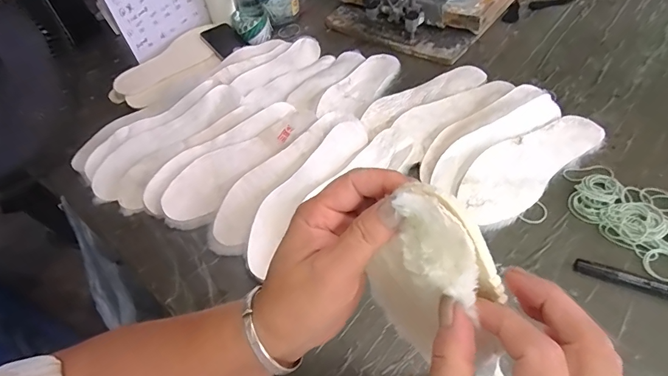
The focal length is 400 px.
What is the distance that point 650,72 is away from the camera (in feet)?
2.304

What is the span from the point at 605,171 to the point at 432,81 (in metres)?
0.320

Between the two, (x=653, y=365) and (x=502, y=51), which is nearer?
(x=653, y=365)

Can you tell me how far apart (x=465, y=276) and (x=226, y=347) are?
0.155 m

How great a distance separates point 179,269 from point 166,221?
0.257ft

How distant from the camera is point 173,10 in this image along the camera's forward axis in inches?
35.04

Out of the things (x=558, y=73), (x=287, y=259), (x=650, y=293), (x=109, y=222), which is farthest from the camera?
(x=558, y=73)

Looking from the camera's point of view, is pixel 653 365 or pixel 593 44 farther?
pixel 593 44

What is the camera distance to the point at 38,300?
1059mm

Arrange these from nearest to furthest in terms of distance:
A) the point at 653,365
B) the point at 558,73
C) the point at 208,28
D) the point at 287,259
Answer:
the point at 287,259, the point at 653,365, the point at 558,73, the point at 208,28

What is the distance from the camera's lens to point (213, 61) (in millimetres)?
892

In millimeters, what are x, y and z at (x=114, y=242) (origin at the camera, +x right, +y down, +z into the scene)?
(-333, 82, 603)

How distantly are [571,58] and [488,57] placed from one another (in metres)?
0.149

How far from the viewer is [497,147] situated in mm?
582

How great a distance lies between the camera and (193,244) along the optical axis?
58.5cm

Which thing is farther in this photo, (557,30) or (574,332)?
(557,30)

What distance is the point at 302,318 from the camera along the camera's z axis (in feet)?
0.728

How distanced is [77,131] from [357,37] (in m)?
0.604

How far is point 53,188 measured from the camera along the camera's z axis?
724 mm

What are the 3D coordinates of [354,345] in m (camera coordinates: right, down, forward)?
(0.024, 0.182, 0.461)

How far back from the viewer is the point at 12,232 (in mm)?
953

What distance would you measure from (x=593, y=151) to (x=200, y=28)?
0.834m

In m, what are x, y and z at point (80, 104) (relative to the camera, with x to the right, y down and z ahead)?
(-0.517, -0.171, 0.813)
